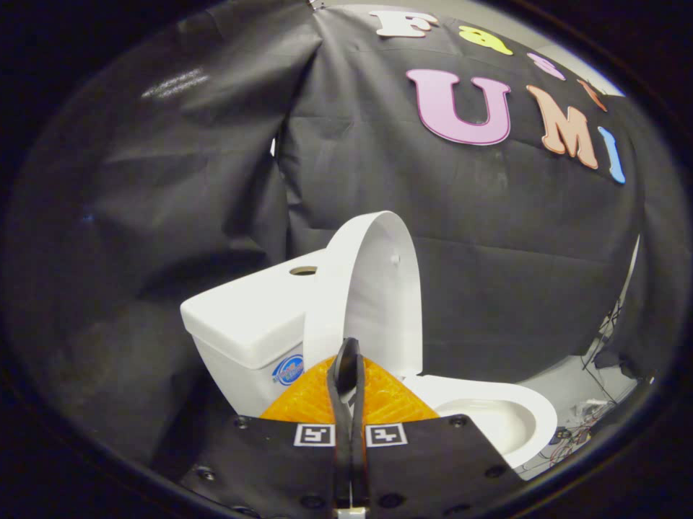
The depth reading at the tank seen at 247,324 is 16.8cm.
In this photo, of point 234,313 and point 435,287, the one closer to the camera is point 234,313.
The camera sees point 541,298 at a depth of 55.0cm.
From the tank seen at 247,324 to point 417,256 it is 51.6cm.
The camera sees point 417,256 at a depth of 60.5cm.
